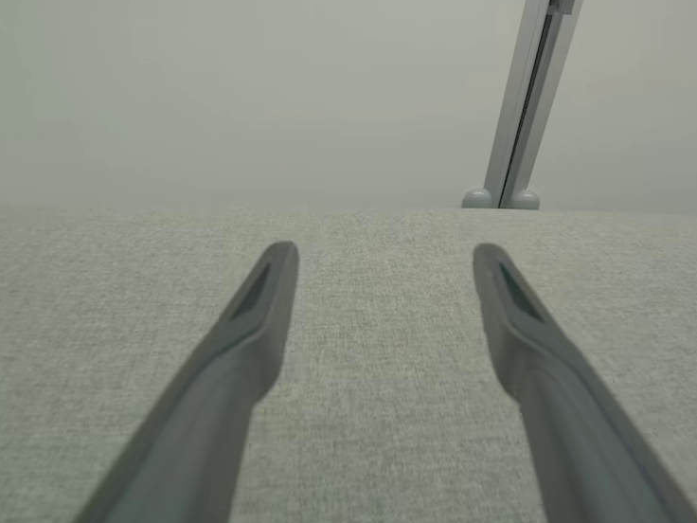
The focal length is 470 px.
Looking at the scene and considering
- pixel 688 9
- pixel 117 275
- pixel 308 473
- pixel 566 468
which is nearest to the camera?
pixel 566 468

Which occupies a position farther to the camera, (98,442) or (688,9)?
(688,9)

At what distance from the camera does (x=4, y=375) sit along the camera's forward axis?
0.181m

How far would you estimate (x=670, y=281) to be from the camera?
0.240 meters

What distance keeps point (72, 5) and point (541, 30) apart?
51.4 cm

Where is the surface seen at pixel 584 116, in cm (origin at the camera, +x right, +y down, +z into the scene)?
(30.8, -19.0, 56.4)

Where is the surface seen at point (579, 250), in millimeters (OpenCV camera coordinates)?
(140, -6, 270)

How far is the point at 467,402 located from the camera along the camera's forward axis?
170 millimetres

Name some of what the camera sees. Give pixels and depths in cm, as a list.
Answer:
- plain pale wall (79,40): 50.8 cm
- grey upright post (542,60): 53.2 cm

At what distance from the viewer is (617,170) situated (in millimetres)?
609

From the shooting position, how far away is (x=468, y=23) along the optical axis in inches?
19.60

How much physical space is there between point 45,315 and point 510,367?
0.666ft

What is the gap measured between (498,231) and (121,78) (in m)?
0.466

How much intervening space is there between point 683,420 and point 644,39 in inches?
20.93

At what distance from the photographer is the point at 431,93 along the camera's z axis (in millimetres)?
544

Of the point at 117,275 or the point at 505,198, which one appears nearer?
the point at 117,275

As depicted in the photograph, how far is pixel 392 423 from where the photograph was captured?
163mm

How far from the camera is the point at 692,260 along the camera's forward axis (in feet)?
0.863
